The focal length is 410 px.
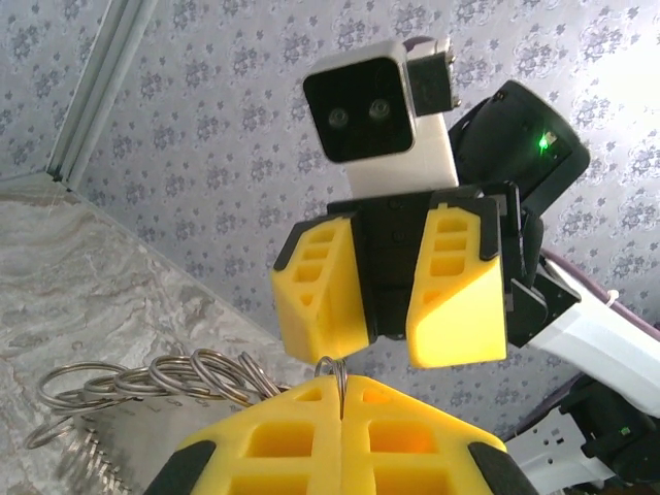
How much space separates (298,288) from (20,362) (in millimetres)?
487

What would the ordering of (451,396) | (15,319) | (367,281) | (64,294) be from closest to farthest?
(367,281), (15,319), (64,294), (451,396)

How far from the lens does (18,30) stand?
1.672ft

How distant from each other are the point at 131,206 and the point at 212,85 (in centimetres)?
29.3

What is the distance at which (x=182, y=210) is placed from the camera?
0.765 metres

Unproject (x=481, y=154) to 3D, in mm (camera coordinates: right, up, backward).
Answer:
(85, 55, -234)

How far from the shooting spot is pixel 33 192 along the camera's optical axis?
0.659m

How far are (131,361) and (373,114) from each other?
519 millimetres

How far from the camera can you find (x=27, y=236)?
1.922 feet

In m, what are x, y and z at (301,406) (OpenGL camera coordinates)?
(-0.006, -0.030, -0.076)

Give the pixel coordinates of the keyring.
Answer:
[191, 373]

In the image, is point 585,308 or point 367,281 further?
point 585,308

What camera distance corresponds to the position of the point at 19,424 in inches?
16.39

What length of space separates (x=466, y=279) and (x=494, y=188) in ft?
0.294

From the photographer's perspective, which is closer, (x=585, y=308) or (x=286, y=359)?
(x=585, y=308)

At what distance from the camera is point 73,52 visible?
2.000 feet

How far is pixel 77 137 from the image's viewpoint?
2.355 ft

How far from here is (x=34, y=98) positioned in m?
0.603
